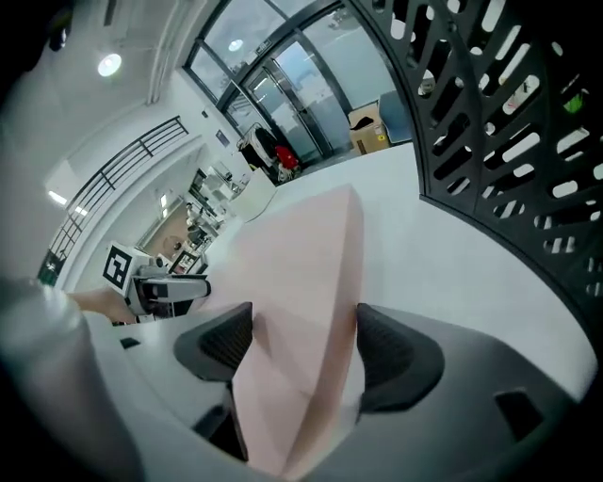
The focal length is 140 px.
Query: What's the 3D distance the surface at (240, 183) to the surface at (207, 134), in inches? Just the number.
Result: 171.2
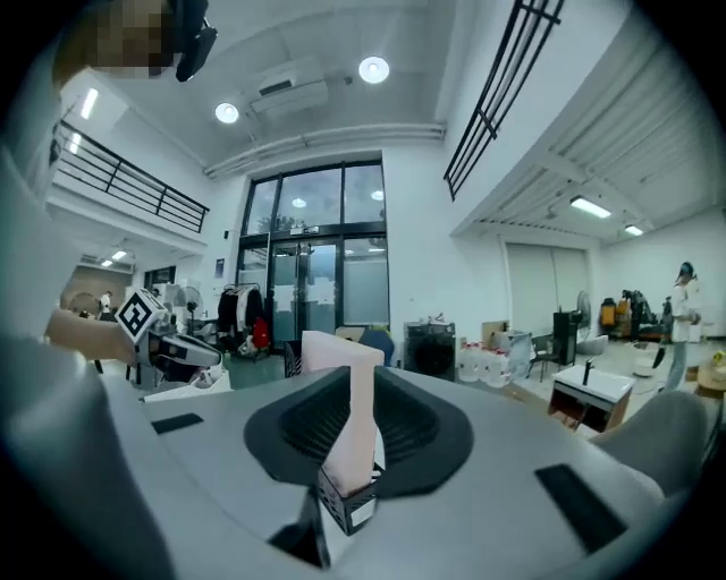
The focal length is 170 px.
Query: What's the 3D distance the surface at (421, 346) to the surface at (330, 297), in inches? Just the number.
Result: 77.5
